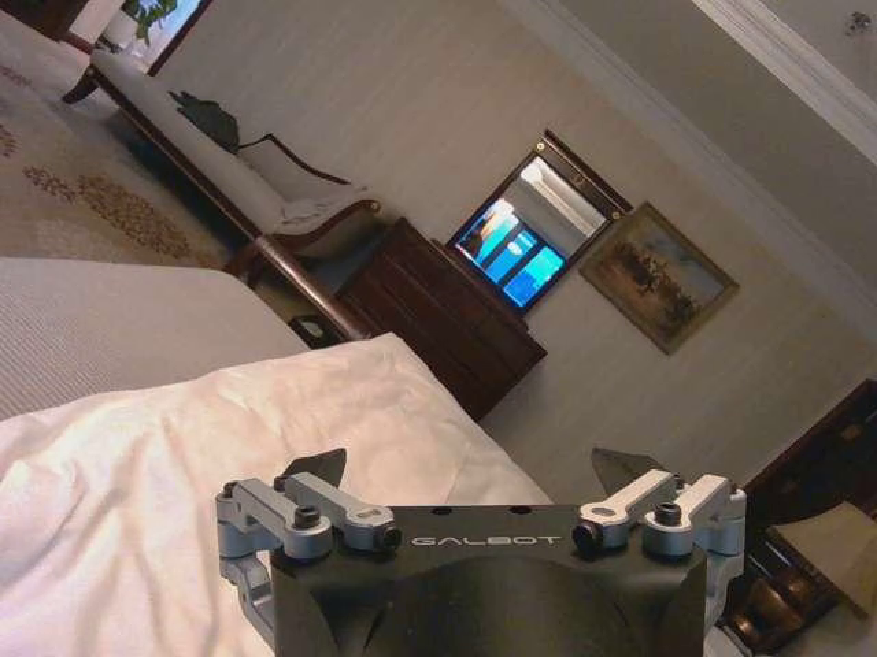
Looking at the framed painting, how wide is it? 0.83 meters
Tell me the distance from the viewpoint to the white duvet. 0.50 meters
